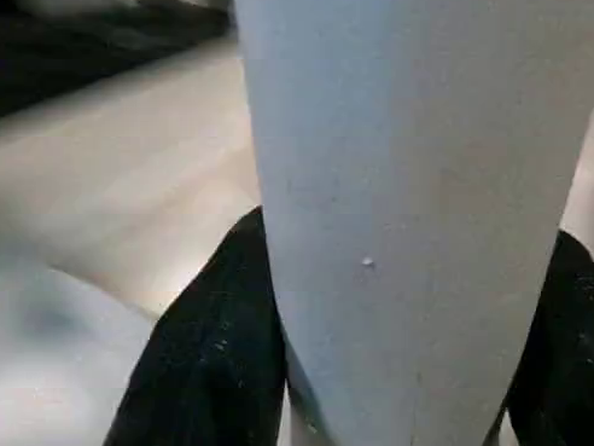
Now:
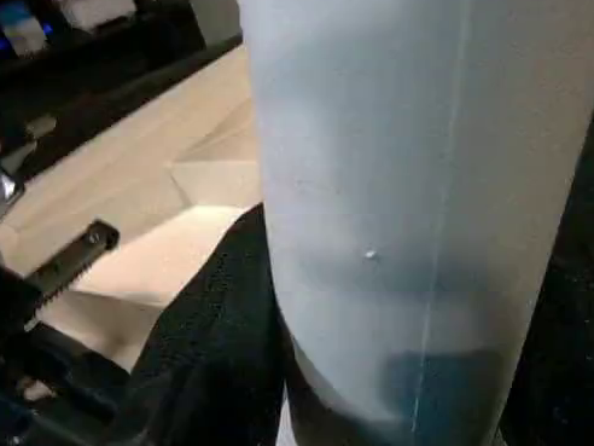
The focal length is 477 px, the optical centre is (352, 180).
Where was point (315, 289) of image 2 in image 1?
moved
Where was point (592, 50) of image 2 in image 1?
moved
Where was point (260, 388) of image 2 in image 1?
on the gripper
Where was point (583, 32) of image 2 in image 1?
moved
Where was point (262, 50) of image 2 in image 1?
moved
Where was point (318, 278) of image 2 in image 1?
moved
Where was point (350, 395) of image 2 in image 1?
moved
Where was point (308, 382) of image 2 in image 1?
on the gripper
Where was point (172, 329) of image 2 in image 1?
on the gripper
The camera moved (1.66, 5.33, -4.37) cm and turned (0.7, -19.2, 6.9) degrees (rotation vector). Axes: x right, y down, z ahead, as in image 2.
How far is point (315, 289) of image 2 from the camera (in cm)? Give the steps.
Same point in image 1: it moved, so can't triangulate
Estimated depth ≈ 6.2 cm
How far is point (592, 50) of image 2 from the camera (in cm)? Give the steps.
Same point in image 1: it moved, so can't triangulate
Estimated depth ≈ 4.8 cm
